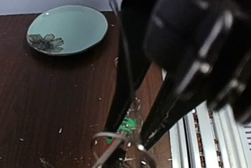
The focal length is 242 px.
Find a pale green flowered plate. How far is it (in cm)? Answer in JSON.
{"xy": [67, 29], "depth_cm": 58.2}
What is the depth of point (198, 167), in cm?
32.6
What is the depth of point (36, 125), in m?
0.397
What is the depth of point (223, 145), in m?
0.345
